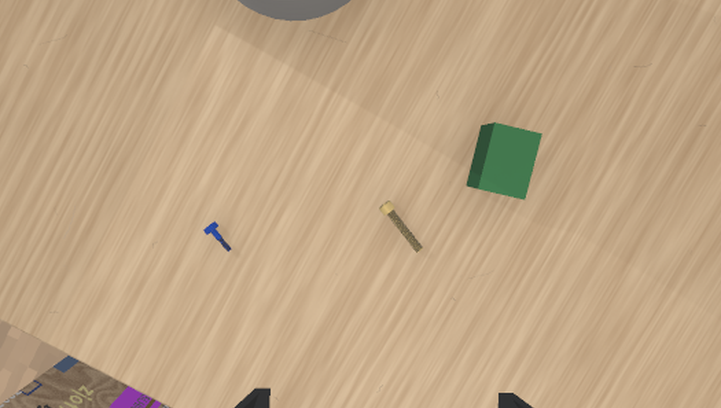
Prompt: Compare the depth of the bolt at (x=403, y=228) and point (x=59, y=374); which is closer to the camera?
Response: The bolt at (x=403, y=228) is nearer.

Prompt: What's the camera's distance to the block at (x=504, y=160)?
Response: 13.1 inches.

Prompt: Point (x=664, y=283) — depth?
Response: I'd say 14.8 inches.

